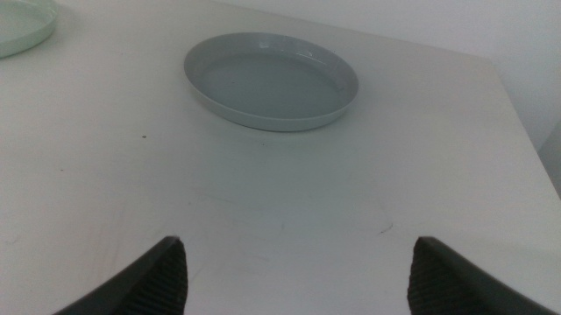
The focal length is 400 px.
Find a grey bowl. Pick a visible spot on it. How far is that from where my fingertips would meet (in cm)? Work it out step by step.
Where the fingertips would meet: pixel (299, 266), depth ≈ 11.9 cm
Grey bowl: pixel (269, 80), depth ≈ 43.8 cm
Ahead = object depth − fingertip depth = 43.8 − 11.9 = 31.9 cm
Right of the fingertips ≈ -1.3 cm
Down from the fingertips ≈ -12.0 cm
Total distance = √(ahead² + right² + down²) = √(31.9² + (-1.3)² + (-12.0)²) = 34.1 cm
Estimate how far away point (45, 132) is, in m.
0.324
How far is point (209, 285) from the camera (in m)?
0.235
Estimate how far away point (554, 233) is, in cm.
30.7
